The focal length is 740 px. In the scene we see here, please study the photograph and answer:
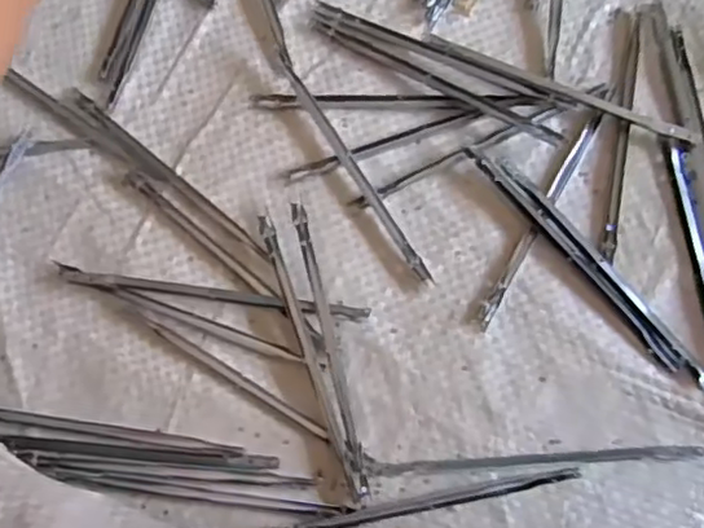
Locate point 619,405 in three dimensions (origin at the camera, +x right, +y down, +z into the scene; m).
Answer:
(0.112, 0.059, 0.312)

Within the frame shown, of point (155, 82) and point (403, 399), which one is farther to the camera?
point (155, 82)

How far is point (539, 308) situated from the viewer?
321mm

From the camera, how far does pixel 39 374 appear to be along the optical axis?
318mm

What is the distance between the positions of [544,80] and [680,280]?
10.9 centimetres

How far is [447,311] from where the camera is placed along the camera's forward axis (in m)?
0.322

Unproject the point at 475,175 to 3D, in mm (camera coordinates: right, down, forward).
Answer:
(56, -40, 336)

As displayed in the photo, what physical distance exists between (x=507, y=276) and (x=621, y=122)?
92mm

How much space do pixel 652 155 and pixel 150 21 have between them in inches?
9.63

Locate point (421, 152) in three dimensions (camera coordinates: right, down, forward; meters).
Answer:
(0.032, -0.051, 0.341)

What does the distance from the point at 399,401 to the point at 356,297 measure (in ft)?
0.159

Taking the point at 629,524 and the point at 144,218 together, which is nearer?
the point at 629,524

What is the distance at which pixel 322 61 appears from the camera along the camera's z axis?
1.159 feet

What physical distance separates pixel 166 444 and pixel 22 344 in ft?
0.252

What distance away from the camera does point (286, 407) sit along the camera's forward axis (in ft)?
1.026

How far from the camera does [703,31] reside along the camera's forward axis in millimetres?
351

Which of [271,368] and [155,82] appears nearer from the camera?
[271,368]

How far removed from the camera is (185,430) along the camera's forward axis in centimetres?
31.2

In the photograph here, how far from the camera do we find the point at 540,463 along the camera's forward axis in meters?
0.309

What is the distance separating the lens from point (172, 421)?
312mm

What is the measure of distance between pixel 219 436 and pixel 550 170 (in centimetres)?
18.8
